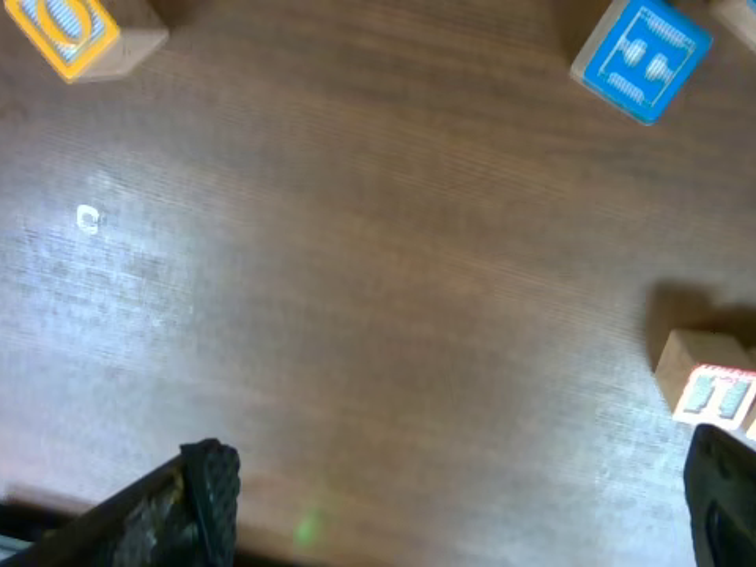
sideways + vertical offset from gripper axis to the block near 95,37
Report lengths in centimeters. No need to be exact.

Move the gripper 12 cm to the left and 7 cm up.

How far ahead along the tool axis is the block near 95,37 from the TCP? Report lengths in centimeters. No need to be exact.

That'd be 13 cm.

